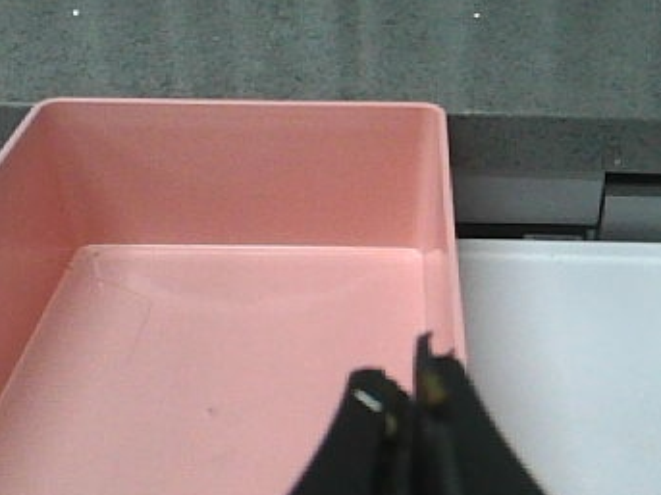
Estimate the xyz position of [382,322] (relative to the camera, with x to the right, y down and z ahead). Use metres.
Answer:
(0.030, 0.043, 0.548)

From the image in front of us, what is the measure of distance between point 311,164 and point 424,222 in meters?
0.078

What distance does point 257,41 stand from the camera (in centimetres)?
67.0

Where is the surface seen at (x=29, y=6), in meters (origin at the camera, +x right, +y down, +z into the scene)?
(-0.226, -0.182, 0.723)

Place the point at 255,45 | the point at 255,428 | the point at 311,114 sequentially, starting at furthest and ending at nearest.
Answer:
1. the point at 255,45
2. the point at 311,114
3. the point at 255,428

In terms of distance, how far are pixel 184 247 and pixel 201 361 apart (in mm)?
111

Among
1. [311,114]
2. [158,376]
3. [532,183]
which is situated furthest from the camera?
[532,183]

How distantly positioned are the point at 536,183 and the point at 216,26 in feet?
0.869

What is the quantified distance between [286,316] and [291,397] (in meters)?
0.065

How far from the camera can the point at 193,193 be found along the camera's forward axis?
59.2cm

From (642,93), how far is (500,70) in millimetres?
94

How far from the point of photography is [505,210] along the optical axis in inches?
24.34

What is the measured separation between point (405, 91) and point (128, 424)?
262mm

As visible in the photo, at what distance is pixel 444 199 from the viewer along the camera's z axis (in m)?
0.474

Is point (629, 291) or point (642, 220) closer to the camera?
point (629, 291)

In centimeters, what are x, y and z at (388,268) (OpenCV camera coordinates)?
(3.6, 1.3, 59.0)

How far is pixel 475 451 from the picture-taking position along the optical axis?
91mm

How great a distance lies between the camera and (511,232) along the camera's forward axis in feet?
2.064

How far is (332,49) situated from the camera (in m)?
0.656

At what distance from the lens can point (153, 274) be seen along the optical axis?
59.2cm

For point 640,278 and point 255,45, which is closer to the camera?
point 640,278

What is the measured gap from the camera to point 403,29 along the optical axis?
2.252 feet

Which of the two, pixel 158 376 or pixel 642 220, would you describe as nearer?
pixel 158 376
